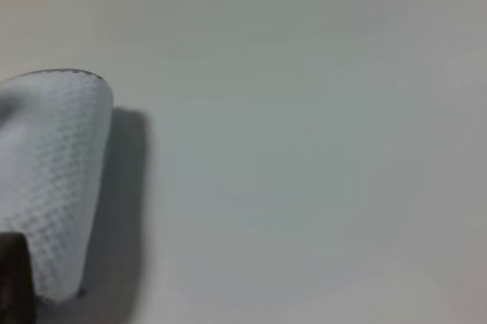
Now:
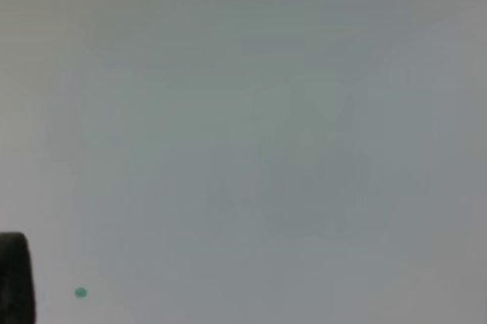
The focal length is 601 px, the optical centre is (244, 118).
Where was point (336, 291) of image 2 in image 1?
[334, 290]
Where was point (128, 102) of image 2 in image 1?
[127, 101]
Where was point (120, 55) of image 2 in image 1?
[119, 54]
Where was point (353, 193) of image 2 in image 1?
[352, 192]
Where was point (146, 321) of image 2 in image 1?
[146, 320]
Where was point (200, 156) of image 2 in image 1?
[199, 155]
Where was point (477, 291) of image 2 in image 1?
[476, 290]
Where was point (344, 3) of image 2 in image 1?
[344, 1]
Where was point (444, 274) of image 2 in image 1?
[443, 273]
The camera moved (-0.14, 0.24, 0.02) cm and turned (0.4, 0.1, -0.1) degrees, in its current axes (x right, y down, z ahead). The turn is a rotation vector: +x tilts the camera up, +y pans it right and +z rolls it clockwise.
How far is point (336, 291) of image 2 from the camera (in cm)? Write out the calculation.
In image 1: (334, 290)
Lens distortion: small
With the camera's turn undone = (334, 290) rotated by (-0.4, -0.1, 0.1) degrees = (333, 295)
Shift in y = 295 - 291 = 4 px, too small to triangulate
Depth by eye ≈ 38.4 cm
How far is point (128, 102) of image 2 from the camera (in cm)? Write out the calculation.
In image 1: (127, 101)
Lens distortion: small
With the camera's turn undone = (127, 101) rotated by (-0.4, -0.1, 0.1) degrees = (126, 105)
Shift in y = 105 - 102 = 3 px, too small to triangulate
Depth by eye ≈ 50.4 cm
